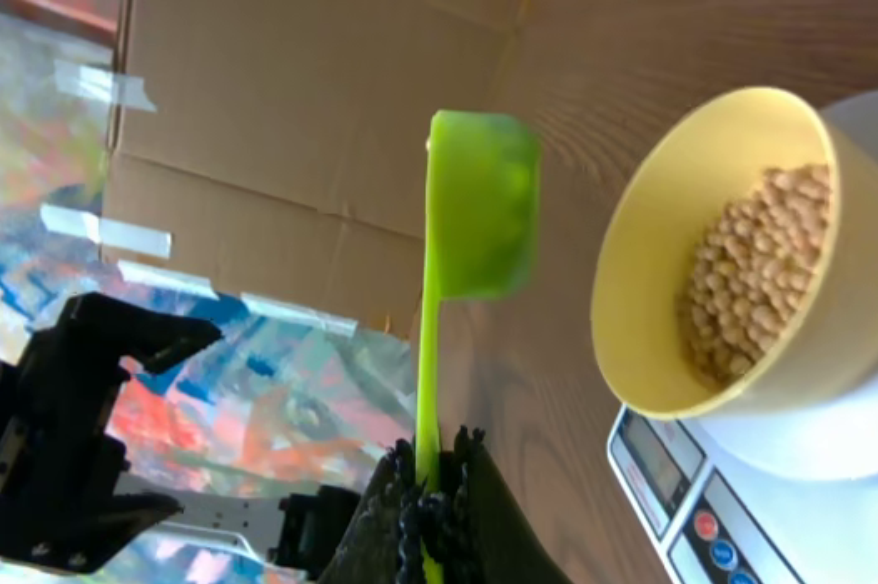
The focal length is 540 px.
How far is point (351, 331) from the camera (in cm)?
109.9
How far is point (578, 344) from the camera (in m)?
0.420
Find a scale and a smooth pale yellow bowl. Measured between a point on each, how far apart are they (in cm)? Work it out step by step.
Scale: pixel (797, 501), depth ≈ 19.2 cm
Smooth pale yellow bowl: pixel (755, 130), depth ≈ 19.9 cm
Gap across the image ≈ 13.5 cm
Depth gap = 19.9 - 19.2 = 0.7 cm
Total distance = √(gap across the image² + depth gap²) = √(13.5² + 0.7²) = 13.5 cm
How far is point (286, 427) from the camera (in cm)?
119.4
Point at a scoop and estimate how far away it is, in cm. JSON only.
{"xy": [484, 152], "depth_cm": 11.3}
